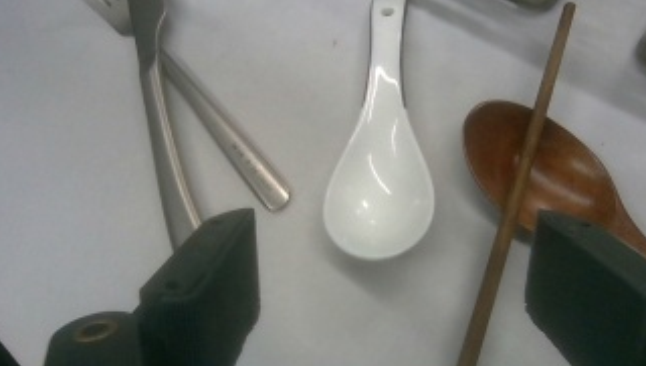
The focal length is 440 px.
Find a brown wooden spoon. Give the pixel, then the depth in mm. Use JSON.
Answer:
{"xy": [572, 180], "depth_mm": 157}

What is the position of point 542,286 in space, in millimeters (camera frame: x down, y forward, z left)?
(22, 88, -46)

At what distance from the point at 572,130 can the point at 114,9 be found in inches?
9.47

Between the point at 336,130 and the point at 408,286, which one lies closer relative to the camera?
the point at 408,286

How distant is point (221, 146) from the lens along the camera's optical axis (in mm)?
209

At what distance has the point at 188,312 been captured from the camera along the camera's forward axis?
0.07 metres

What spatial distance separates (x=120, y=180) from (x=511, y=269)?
0.590 feet

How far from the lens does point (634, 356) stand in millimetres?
63

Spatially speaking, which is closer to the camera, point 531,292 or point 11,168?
point 531,292

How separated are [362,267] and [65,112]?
17.6cm

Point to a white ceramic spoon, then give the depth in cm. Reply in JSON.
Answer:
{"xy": [380, 185], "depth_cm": 17.2}

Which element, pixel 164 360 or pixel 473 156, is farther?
pixel 473 156

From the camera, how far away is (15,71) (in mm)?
255

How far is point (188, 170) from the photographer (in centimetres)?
20.9

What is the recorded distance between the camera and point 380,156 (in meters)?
0.18

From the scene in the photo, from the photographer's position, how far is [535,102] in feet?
0.55

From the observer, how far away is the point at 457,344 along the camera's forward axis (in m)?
0.16

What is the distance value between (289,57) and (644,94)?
158mm

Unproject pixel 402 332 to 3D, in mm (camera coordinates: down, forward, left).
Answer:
(57, 164, -31)
